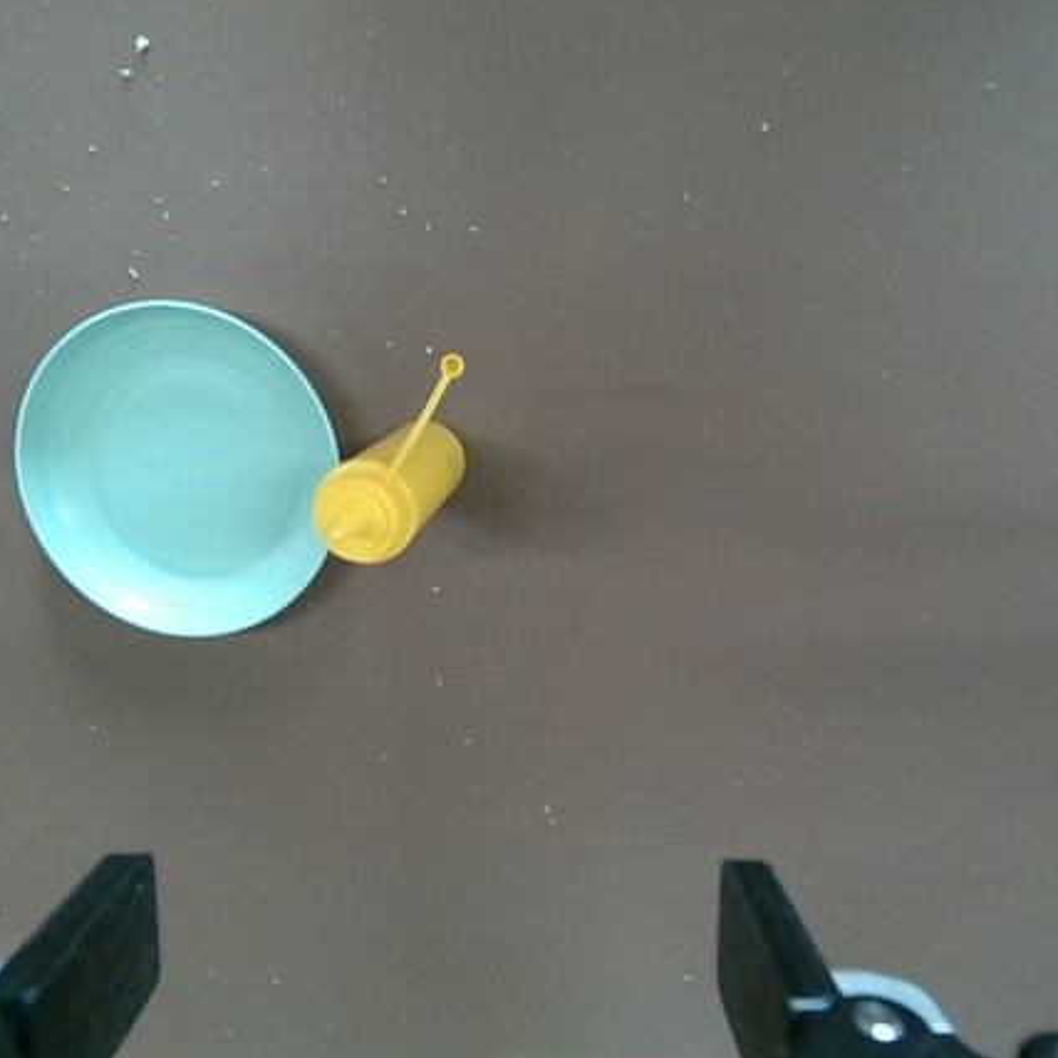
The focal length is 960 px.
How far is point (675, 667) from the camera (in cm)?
57.9
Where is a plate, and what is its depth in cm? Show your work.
Location: (177, 452)
Opposite edges: (153, 630), (195, 305)
Span in the image = √((195 − 153)² + (630 − 305)²) = 328 px
True span ≈ 19.7 cm
Distance from the camera = focal length × true span / span in the image = 960 × 19.7 / 328 = 57.7 cm
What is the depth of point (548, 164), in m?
0.518
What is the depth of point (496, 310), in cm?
53.9
